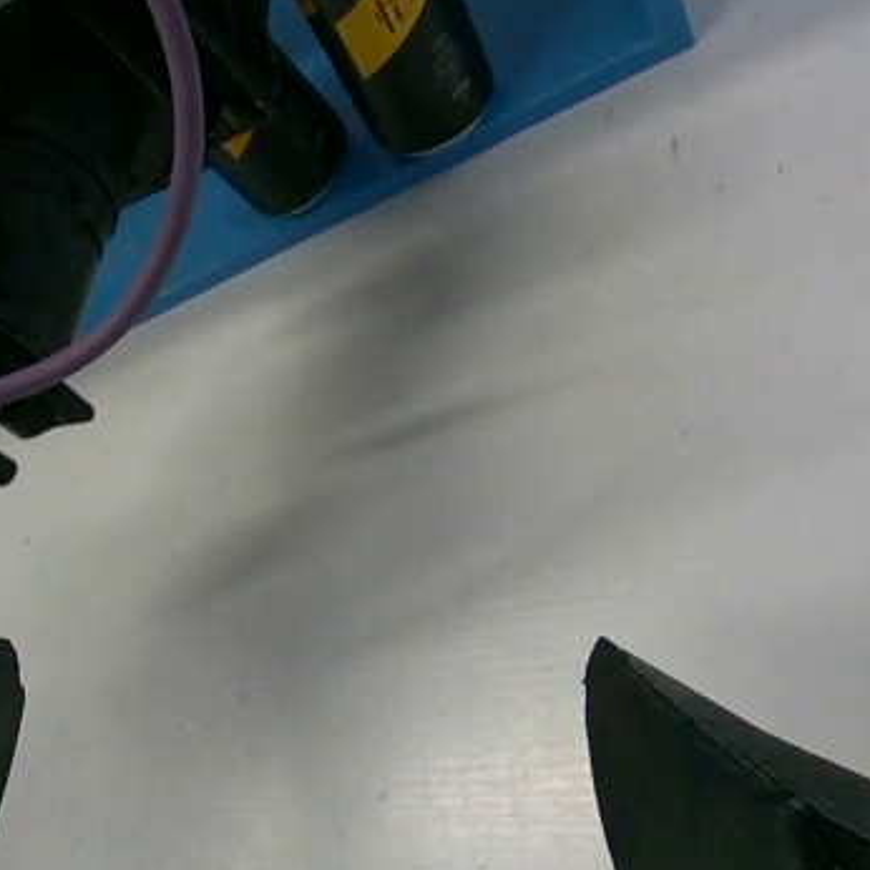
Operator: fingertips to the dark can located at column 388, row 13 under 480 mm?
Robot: yes
